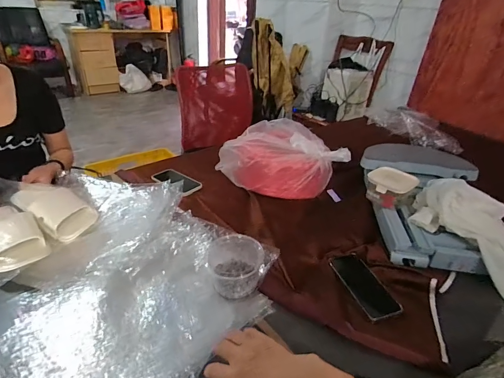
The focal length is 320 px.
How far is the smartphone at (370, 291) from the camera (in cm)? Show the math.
Edges: (337, 256), (389, 317)
Actual span across the view ≈ 16.7 cm
Span in pixels = √((389 − 337)² + (317 − 256)²) = 80 px
Distance from the camera = focal length × actual span / span in pixels = 320 × 16.7 / 80 = 66.8 cm
